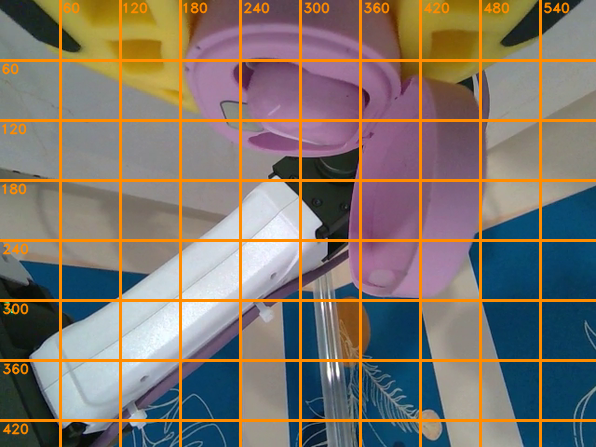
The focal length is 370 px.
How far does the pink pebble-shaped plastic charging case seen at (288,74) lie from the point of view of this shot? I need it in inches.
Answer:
roughly 2.2 inches
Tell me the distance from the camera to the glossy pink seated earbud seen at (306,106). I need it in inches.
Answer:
roughly 2.3 inches
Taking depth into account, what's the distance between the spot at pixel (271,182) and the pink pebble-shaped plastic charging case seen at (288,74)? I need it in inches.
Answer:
roughly 7.0 inches
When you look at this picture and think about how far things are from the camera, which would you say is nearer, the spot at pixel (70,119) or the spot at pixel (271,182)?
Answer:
the spot at pixel (271,182)
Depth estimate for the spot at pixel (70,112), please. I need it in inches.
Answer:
roughly 19.1 inches
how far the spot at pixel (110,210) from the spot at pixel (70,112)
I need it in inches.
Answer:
roughly 11.3 inches
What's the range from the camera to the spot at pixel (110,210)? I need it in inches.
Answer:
roughly 28.9 inches
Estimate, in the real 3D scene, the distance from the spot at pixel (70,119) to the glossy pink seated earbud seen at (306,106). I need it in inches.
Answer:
roughly 21.7 inches
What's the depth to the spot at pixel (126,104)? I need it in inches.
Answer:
roughly 18.9 inches
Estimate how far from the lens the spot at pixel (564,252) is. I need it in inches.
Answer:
roughly 21.1 inches
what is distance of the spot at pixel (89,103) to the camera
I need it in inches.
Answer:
roughly 18.6 inches
